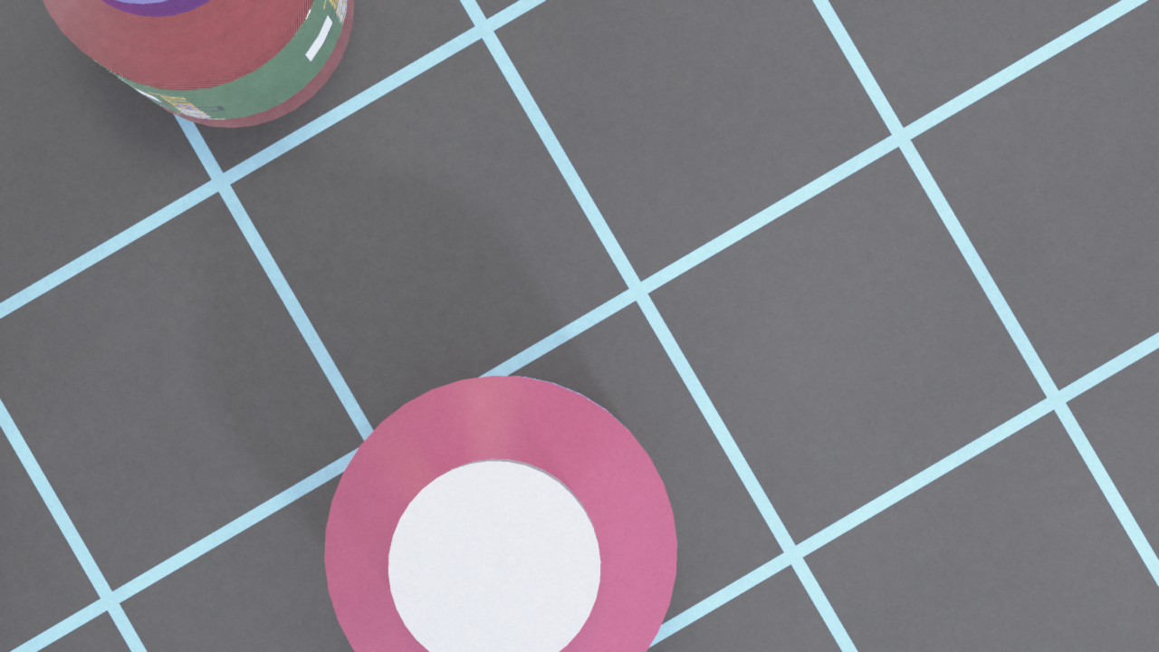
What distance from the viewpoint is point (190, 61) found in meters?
0.40

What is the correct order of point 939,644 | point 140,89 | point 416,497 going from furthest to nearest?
point 939,644 > point 140,89 > point 416,497

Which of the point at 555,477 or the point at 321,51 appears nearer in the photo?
the point at 555,477

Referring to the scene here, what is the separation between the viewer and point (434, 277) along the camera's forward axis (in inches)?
18.51

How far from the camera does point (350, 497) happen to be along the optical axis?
38.8 cm

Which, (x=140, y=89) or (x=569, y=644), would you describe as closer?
(x=569, y=644)

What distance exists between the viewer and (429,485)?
358 millimetres

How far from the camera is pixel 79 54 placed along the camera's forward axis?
471mm

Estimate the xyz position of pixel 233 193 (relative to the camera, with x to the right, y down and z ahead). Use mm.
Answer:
(-64, -25, 470)

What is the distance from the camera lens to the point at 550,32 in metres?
0.47

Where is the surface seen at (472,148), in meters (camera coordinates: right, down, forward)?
(-0.020, -0.033, 0.471)

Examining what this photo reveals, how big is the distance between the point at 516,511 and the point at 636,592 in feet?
0.11

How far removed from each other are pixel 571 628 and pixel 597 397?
116mm

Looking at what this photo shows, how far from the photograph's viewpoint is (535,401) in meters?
0.39

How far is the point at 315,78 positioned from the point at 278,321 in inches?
1.81

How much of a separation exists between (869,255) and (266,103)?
0.12 meters

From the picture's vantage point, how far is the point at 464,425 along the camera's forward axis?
382mm
